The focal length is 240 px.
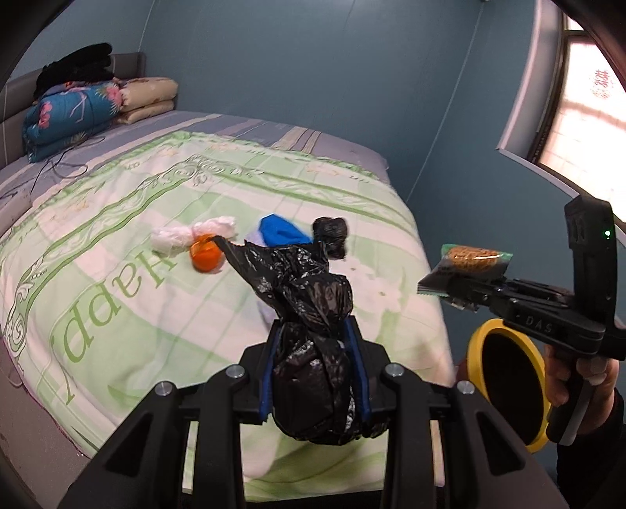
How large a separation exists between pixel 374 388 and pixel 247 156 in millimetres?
763

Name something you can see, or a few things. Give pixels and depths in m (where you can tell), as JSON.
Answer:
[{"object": "crumpled black bag", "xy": [313, 345], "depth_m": 0.093}, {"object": "window", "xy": [578, 101]}]

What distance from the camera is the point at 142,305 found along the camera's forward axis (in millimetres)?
245

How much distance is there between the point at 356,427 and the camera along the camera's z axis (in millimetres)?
76

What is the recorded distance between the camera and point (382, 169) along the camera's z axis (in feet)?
3.849

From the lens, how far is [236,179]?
1.828 ft

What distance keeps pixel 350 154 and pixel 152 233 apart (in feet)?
3.659

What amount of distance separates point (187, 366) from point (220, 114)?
6.092 ft

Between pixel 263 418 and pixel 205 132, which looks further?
pixel 205 132

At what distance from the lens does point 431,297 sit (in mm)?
389

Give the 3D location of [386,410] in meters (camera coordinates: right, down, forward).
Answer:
(0.022, 0.044, 0.062)

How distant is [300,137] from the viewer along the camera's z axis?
1.233 meters

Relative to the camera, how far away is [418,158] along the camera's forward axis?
151.5cm

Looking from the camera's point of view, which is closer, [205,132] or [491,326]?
[491,326]

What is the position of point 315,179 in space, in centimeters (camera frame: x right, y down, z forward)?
(0.3, -24.0, 63.5)

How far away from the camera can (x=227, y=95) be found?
1.405 metres

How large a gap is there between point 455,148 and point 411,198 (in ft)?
1.963

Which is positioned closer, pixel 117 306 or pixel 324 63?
pixel 117 306
